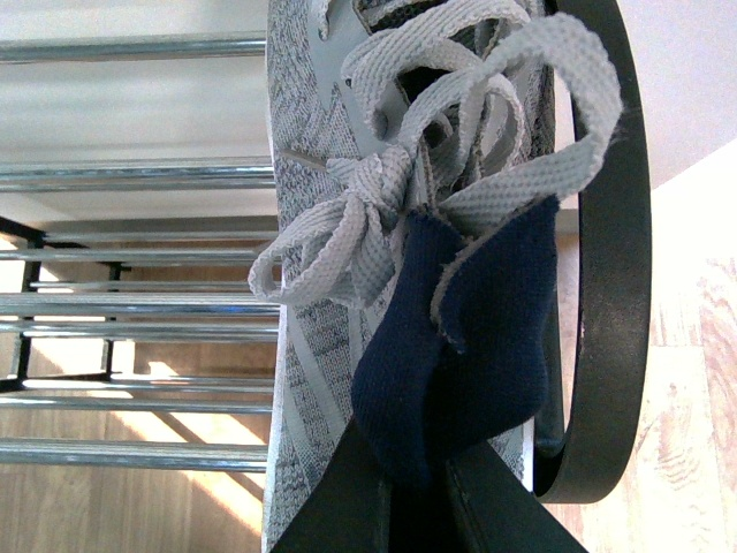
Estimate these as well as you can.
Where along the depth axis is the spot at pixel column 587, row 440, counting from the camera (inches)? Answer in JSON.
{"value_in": 4.4}
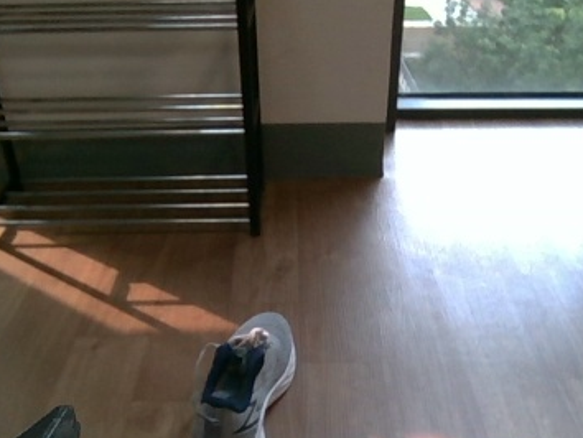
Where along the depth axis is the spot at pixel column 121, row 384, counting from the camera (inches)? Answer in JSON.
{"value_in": 32.8}
